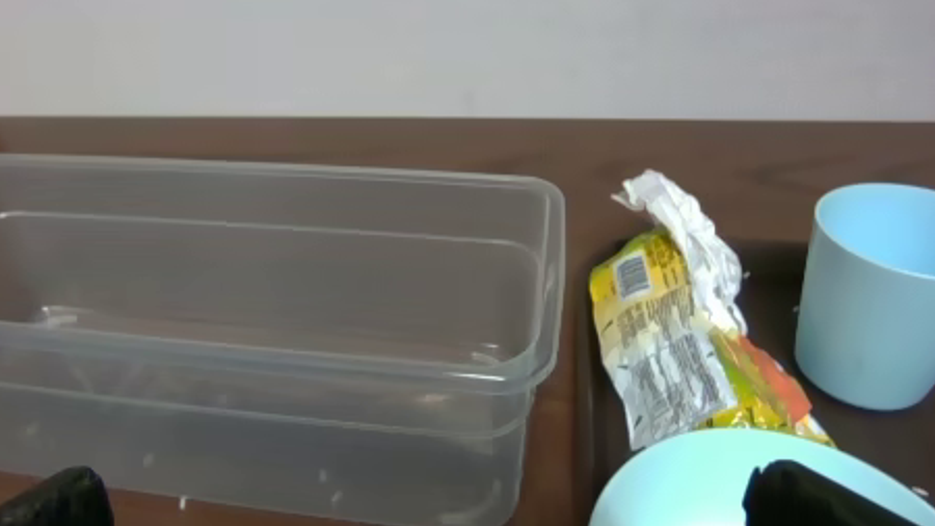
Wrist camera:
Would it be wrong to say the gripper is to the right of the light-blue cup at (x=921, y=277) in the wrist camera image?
Yes
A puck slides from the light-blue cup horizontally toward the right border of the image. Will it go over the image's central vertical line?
No
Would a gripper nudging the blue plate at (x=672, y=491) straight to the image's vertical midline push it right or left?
Left
